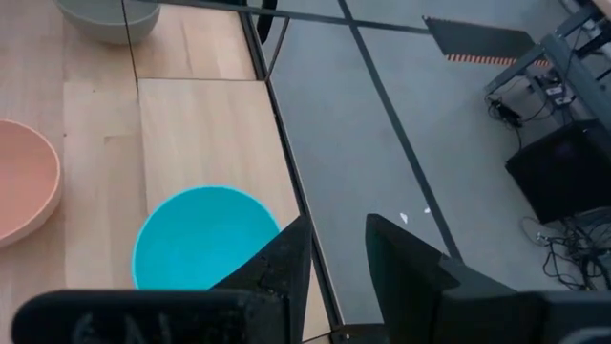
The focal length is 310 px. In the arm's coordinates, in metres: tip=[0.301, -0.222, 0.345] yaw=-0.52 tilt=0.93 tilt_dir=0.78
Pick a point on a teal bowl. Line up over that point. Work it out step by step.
Teal bowl: pixel (208, 228)
Going straight down, the gripper lands at: (222, 316)
Error right in the picture ≈ -0.037 m
Error up in the picture ≈ 0.087 m
Picture right, in the arm's axes = (cos(yaw), sin(yaw)) = (cos(-0.52), sin(-0.52)) = (0.868, -0.497)
Picture up, in the arm's axes = (-sin(yaw), cos(yaw)) = (0.497, 0.868)
Move = error right · picture right + error up · picture up = -0.037 · (0.868, -0.497) + 0.087 · (0.497, 0.868) = (0.011, 0.094) m
Goal = tip + move = (0.301, -0.222) + (0.011, 0.094) = (0.312, -0.128) m
Length of the move = √(0.011² + 0.094²) = 0.095 m
Lined up before the move (within 0.02 m)? 0.095 ≥ 0.02, so no
